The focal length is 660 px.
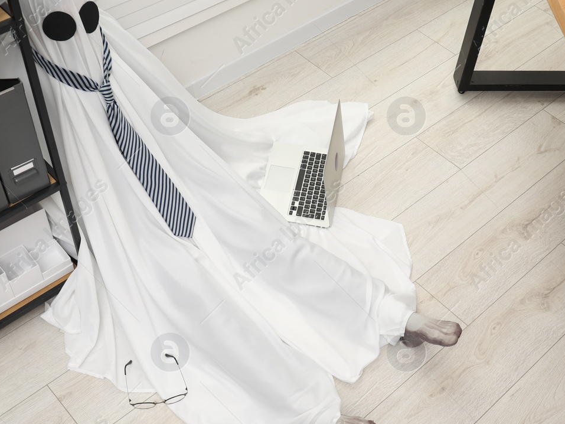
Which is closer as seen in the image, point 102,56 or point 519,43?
point 102,56

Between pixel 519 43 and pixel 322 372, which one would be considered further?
pixel 519 43

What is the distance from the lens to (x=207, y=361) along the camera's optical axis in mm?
1787

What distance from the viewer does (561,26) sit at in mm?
1739

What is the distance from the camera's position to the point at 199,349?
1793 mm

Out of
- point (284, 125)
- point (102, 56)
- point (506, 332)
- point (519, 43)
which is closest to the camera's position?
point (102, 56)

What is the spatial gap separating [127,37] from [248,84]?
915 mm

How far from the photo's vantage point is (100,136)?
5.70 feet

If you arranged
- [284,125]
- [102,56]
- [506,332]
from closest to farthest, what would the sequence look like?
[102,56] → [506,332] → [284,125]

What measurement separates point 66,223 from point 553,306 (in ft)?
4.90

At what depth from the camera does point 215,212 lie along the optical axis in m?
1.87

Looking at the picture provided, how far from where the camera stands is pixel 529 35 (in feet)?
9.72

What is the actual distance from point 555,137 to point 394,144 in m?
0.63

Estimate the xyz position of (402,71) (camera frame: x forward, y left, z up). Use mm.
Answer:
(2775, -498, 583)

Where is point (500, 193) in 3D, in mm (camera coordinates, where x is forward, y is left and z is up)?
(2360, -775, 66)

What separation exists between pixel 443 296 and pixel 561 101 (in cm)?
113

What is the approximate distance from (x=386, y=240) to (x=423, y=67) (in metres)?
0.96

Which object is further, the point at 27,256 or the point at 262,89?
the point at 262,89

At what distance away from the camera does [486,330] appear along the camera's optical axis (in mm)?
1997

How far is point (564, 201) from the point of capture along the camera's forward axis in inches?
92.5

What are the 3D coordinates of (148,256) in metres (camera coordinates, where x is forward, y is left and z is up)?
(1.80, 0.36, -0.12)

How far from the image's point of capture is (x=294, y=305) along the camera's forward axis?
1855 mm
